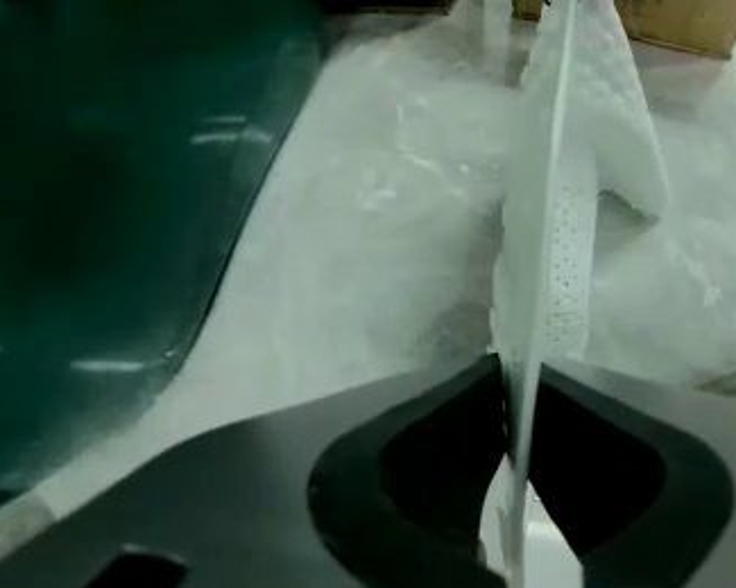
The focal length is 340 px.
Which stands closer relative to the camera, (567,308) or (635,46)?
(567,308)

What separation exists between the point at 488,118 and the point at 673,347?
456 millimetres

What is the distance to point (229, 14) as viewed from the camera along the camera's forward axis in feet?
1.130

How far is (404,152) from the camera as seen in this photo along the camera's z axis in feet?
1.691

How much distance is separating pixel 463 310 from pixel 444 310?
2.2 centimetres

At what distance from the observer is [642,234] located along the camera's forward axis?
367 mm

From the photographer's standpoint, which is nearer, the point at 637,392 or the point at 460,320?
the point at 637,392

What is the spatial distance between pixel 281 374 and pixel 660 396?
1.399 ft

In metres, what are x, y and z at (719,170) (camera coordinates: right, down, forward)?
(0.570, -0.169, 0.341)

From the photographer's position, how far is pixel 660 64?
0.430 metres

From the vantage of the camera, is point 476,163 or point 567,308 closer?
point 567,308

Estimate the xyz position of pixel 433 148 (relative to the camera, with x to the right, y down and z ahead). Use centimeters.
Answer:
(9.4, -22.7, 50.3)

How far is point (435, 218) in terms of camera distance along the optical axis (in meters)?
0.462

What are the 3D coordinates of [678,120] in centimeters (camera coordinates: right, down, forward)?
(54.8, -28.9, 38.7)

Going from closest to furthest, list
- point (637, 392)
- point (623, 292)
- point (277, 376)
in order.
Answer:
point (637, 392)
point (623, 292)
point (277, 376)

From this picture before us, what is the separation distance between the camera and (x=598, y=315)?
361 mm

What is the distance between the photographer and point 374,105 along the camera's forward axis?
0.567 metres

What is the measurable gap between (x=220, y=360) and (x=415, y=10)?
824mm

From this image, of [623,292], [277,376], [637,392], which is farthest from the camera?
[277,376]

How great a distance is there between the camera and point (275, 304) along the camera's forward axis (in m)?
0.483

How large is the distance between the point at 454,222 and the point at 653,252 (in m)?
0.286

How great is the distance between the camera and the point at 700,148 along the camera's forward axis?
36.1 cm

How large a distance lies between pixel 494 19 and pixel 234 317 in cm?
80.7
